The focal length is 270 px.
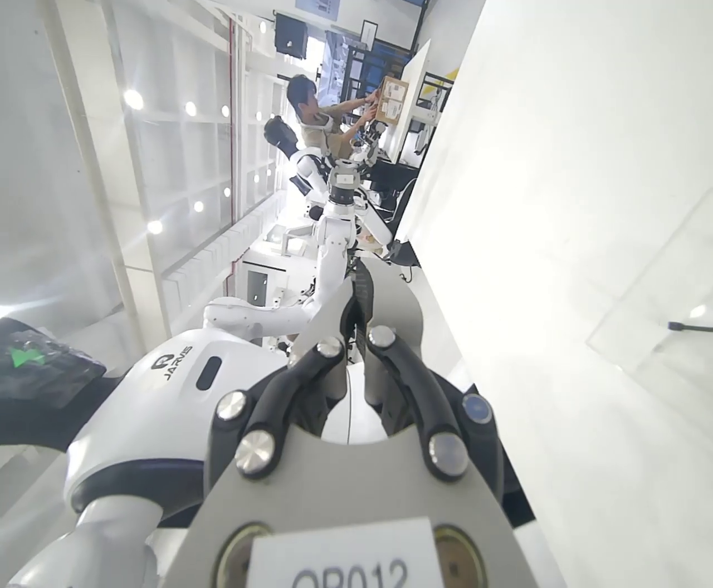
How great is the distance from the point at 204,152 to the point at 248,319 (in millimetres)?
5193

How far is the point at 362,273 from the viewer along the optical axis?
11.9cm

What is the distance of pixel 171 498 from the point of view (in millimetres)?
360

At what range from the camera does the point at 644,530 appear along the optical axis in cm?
13.7

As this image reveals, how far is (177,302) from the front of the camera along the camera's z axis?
4.253 m

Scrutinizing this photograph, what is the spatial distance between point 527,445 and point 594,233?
18.8 cm

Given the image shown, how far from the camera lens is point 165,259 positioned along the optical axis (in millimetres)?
4133

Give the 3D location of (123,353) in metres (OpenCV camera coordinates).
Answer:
(-3.800, 1.182, 3.916)

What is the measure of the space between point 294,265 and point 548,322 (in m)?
5.804

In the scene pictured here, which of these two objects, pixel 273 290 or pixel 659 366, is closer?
pixel 659 366

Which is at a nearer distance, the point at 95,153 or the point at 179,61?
the point at 95,153

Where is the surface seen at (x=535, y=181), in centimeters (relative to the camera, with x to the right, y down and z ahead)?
(19.1, -10.9, 28.0)

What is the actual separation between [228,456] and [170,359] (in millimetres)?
483

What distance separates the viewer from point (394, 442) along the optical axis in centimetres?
6.1

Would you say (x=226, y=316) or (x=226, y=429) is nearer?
(x=226, y=429)

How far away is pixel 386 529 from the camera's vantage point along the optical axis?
0.047m

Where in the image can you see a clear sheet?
[657,312]

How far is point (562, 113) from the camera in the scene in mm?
261
